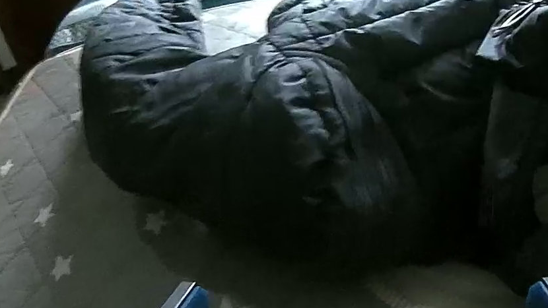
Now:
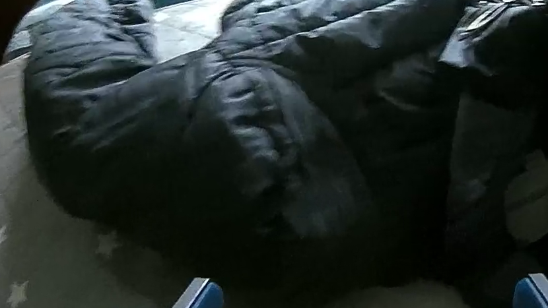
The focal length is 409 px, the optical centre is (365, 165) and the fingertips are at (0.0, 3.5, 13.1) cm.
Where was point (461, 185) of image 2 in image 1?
[493, 164]
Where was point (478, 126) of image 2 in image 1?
[510, 114]
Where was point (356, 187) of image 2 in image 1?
[398, 169]
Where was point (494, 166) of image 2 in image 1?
[524, 146]
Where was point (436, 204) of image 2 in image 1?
[471, 182]
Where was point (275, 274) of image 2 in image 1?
[320, 245]
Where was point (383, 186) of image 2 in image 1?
[423, 168]
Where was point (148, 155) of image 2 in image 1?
[206, 133]
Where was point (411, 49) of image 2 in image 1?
[449, 46]
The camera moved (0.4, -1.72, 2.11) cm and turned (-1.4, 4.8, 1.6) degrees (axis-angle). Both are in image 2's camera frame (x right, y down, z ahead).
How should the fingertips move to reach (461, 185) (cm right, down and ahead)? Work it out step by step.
Match in image 1: (493, 164)
Lens distortion: small
Corrected for the turn = (493, 164) rotated by (1.4, -4.8, -1.6) degrees = (456, 151)
Disparity in y = 151 - 185 = -34 px
Pixels from centre = 151 - 165 = -14 px
Depth = (focal length * move down - pixels from centre * move ahead) / disparity = (409 * (-1.72) - (-14) * 2.11) / (-34) = (-703.48 - (-29.54)) / (-34) = -673.94 / (-34) = 19.8 cm
Right of the camera = (x - centre x) * depth / focal length = (461 - 365) * 19.8 / 409 = 4.6 cm
Down from the camera = (y - centre y) * depth / focal length = (185 - 165) * 19.8 / 409 = 1.0 cm
From the fingertips = (right, down, depth) - fingertips = (4.6, 1.0, 19.8) - (0.0, 3.5, 13.1) = (4.6, -2.5, 6.7) cm
Between the fingers? no
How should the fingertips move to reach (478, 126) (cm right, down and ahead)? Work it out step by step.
Match in image 1: (510, 114)
Lens distortion: too large to triangulate
Estimated depth ~ 20.0 cm
Right of the camera ~ 5.7 cm
Down from the camera ~ -2.0 cm
From the fingertips = (right, down, depth) - fingertips = (5.7, -2.0, 20.0) - (0.0, 3.5, 13.1) = (5.7, -5.5, 6.9) cm
Between the fingers? no
